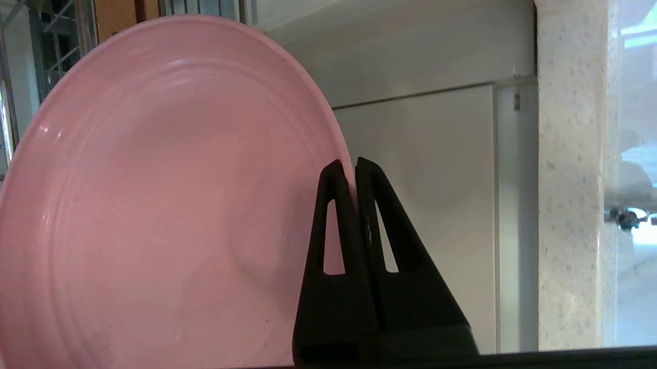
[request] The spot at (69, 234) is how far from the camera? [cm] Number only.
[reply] 19.4
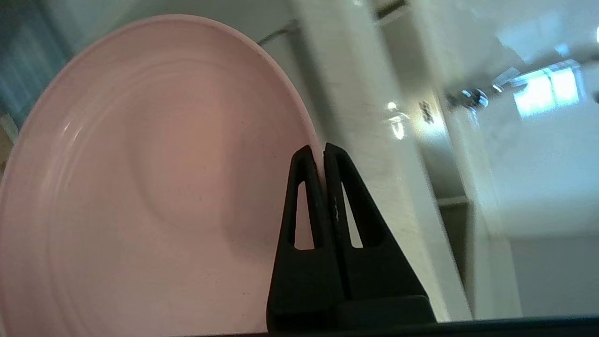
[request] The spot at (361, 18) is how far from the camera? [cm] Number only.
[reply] 31.6
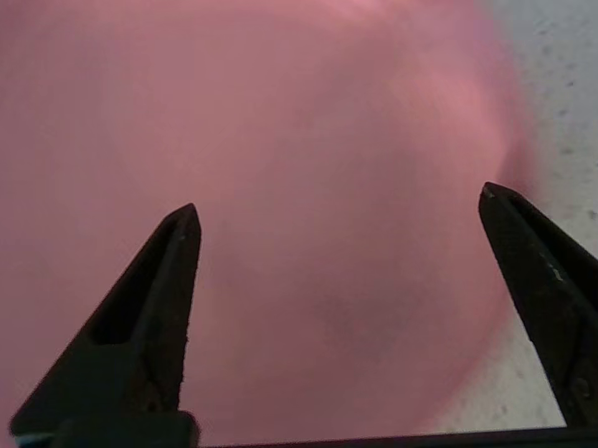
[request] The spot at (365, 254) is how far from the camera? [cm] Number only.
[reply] 15.1
